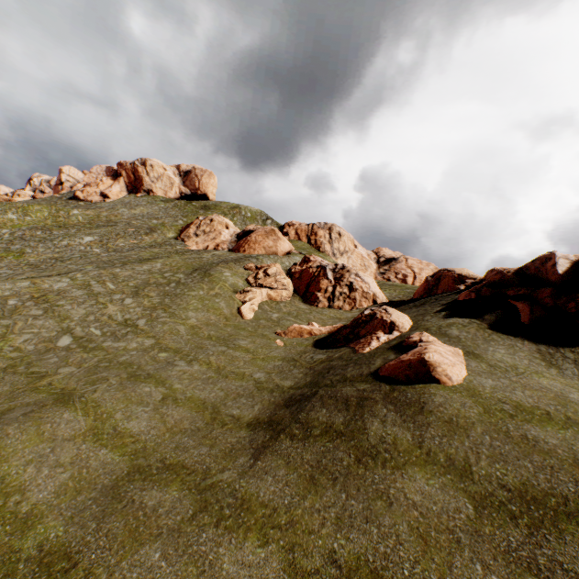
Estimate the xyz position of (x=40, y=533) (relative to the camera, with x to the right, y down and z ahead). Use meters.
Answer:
(-6.17, 6.06, 7.35)

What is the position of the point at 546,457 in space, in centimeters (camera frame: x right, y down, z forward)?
(708, 462, 806)

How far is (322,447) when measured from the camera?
9316mm

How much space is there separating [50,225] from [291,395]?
183ft

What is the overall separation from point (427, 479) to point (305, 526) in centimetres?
346

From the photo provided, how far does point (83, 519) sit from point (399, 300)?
33.6 m

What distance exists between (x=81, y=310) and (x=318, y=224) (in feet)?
182

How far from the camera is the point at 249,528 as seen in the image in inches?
285

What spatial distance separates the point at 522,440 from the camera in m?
8.64

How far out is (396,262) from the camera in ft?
221

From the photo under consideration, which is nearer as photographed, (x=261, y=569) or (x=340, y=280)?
(x=261, y=569)

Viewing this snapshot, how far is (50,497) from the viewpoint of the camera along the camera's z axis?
8.33 metres

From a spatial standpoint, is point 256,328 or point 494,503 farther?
point 256,328

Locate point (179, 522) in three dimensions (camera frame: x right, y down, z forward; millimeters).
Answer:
(-2766, 5867, 7440)

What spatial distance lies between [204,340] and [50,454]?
11.5 metres

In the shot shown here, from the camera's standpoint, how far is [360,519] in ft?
23.5

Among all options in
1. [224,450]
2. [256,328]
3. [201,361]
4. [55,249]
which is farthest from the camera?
[55,249]

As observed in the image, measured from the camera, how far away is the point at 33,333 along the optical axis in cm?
1920

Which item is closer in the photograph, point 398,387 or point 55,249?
point 398,387

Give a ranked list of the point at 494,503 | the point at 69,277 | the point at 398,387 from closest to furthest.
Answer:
the point at 494,503, the point at 398,387, the point at 69,277

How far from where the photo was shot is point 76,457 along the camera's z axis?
9755 millimetres

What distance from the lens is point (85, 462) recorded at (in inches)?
378

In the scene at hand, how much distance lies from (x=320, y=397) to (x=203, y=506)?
5.65 m
